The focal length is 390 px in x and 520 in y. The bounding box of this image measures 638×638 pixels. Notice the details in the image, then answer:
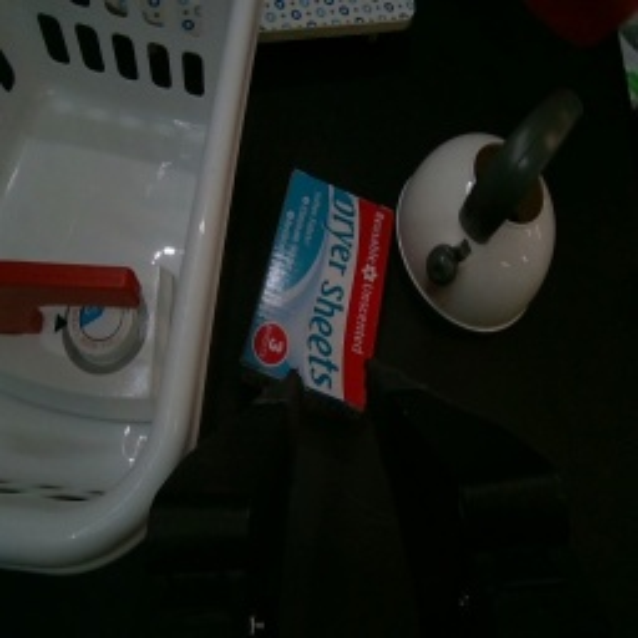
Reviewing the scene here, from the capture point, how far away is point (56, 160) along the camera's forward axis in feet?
0.944

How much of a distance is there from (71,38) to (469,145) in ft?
0.983

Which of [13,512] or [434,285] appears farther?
[434,285]

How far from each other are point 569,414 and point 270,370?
0.760 feet

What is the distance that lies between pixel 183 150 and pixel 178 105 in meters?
0.026

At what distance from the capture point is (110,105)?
30.3 cm

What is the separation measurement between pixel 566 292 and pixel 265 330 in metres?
0.260

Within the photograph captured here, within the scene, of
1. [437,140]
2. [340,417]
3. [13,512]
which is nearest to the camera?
[13,512]

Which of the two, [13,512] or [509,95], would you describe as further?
[509,95]

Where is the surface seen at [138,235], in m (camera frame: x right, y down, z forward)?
(-0.131, -0.047, 0.280)

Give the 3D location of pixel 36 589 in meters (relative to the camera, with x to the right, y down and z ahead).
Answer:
(-0.158, 0.112, 0.215)

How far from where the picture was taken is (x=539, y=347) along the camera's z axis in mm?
311

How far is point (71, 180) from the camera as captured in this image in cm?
28.5

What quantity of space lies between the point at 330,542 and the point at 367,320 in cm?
10.9

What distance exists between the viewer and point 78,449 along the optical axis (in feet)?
0.775

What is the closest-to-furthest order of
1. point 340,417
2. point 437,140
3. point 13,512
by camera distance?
1. point 13,512
2. point 340,417
3. point 437,140

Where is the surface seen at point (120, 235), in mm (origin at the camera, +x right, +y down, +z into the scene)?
(-143, -46, 278)

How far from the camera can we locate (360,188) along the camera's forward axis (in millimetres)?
325

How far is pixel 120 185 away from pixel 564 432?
0.361 metres

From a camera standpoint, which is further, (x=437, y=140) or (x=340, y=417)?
(x=437, y=140)

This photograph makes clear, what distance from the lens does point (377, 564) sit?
0.246 meters

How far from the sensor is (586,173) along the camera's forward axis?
37.6cm

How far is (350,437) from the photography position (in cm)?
26.6
